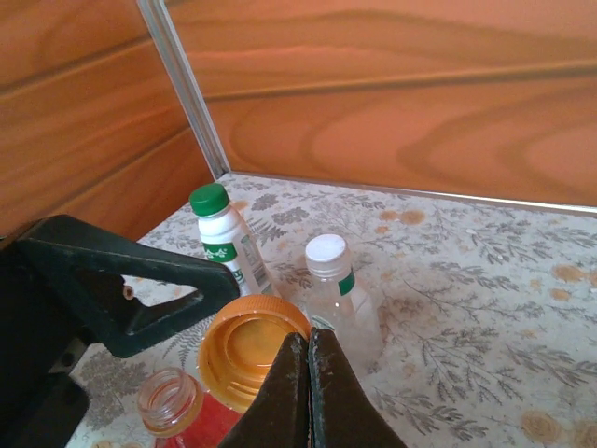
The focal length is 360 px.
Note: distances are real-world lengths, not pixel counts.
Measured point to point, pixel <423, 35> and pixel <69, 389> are 58 centimeters apart.
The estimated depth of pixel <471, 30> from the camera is 49 centimeters.
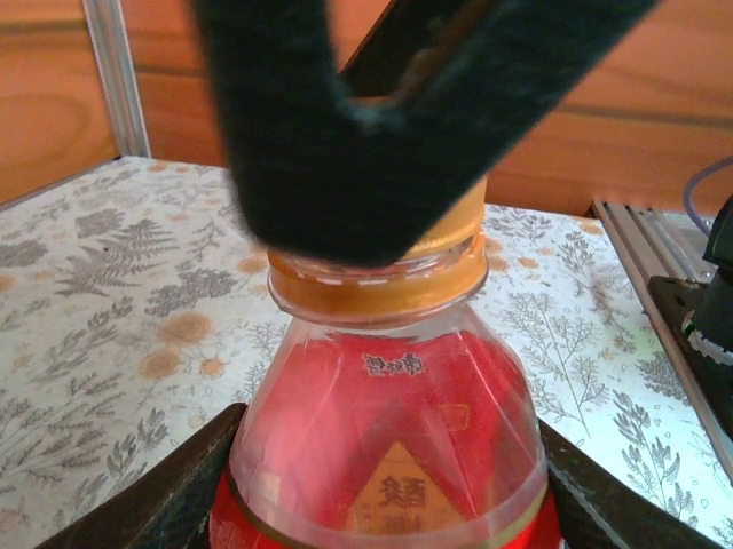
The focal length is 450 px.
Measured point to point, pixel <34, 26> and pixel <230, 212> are 36 centimeters apart.
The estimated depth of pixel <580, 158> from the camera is 61 centimeters.
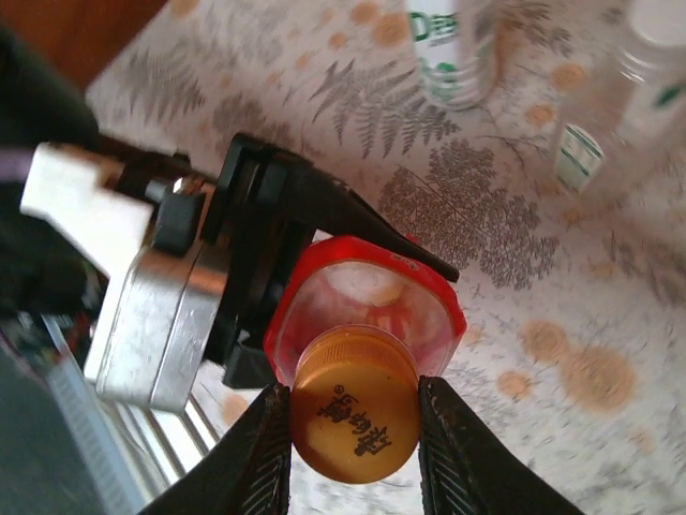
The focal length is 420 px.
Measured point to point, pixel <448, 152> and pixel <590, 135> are 14 centimeters apart.
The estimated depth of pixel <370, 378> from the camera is 9 centimeters.
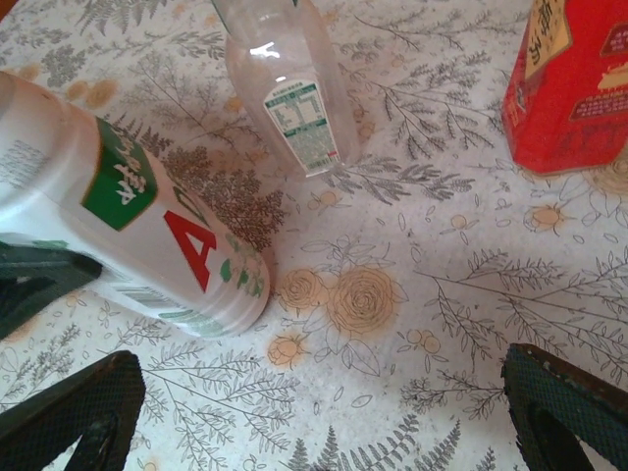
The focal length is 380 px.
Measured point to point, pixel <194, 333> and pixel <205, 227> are 8 centimeters apart.
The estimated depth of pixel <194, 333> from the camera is 23 centimeters.
